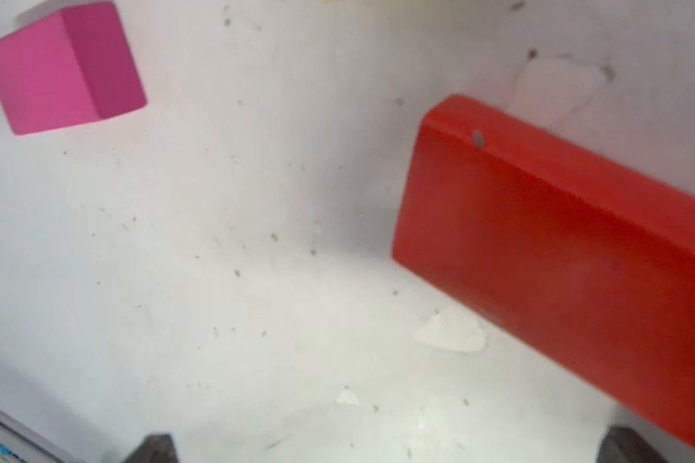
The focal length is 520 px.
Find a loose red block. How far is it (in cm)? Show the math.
Position in the image: (627, 278)
Opposite edges: (569, 369), (662, 183)
Span in the image = √((662 - 569)² + (369 - 183)²) = 208 px
Actual span ≈ 3.1 cm
Depth = focal length × actual span / span in the image = 520 × 3.1 / 208 = 7.8 cm
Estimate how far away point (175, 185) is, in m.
0.157
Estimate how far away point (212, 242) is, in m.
0.156
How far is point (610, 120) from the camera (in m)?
0.083
